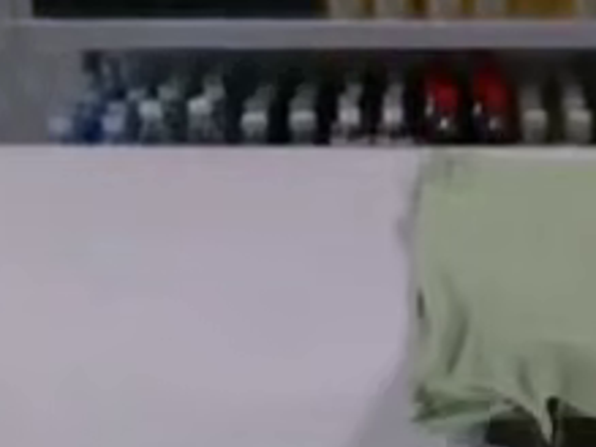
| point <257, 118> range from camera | 1.40 metres |
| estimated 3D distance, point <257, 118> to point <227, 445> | 1.05 metres |
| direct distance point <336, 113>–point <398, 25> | 0.22 metres |
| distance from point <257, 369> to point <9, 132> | 1.12 metres |
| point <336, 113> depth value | 1.46 metres |
